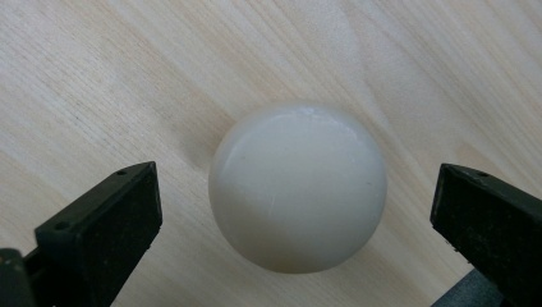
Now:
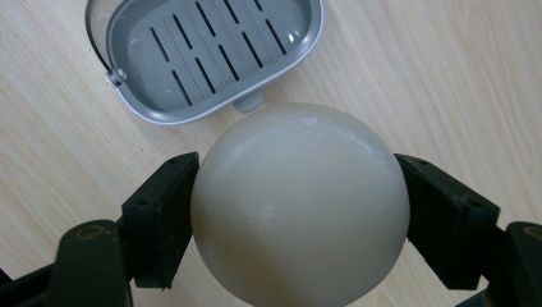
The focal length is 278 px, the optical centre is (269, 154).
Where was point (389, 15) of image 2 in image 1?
out of view
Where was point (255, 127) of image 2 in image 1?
moved
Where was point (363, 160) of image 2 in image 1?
moved
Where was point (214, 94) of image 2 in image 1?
out of view
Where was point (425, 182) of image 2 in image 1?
on the gripper
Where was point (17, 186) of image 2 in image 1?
out of view
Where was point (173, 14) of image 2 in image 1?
out of view
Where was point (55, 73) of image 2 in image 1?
out of view
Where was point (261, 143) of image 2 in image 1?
moved
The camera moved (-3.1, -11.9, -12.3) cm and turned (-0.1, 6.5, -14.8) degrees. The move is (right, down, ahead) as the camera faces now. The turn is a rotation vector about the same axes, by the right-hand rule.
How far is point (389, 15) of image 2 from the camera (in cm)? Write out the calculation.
Same point in image 1: out of view, so can't triangulate
Depth ≈ 21.0 cm
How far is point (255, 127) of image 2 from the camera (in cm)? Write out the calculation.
Same point in image 1: it moved, so can't triangulate
Depth ≈ 7.8 cm
